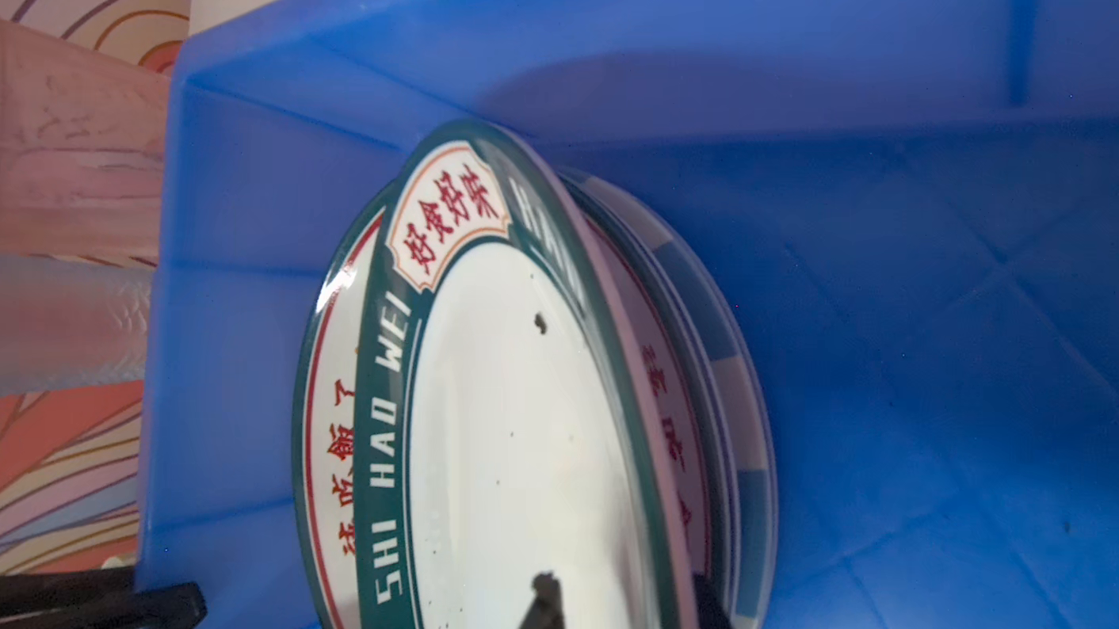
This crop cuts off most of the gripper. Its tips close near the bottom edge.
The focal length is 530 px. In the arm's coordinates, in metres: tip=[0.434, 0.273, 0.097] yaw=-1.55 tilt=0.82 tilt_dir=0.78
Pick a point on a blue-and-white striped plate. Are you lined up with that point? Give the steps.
Blue-and-white striped plate: at (750, 472)
Spot straight below the gripper: (694, 555)
Error right in the image ≈ 0.006 m
Error up in the image ≈ 0.015 m
Image right, in the arm's axes = (cos(yaw), sin(yaw)) = (cos(-1.55), sin(-1.55)) = (0.021, -1.000)
Image up, in the arm's axes = (-sin(yaw), cos(yaw)) = (1.000, 0.021)
Move = error right × image right + error up × image up = 0.006 × (0.021, -1.000) + 0.015 × (1.000, 0.021) = (0.015, -0.006) m
Target = tip + move = (0.434, 0.273) + (0.015, -0.006) = (0.449, 0.267) m
Distance to move = √(0.015² + (-0.006)²) = 0.016 m
Lined up (within 0.02 m)? 0.016 < 0.02, so yes
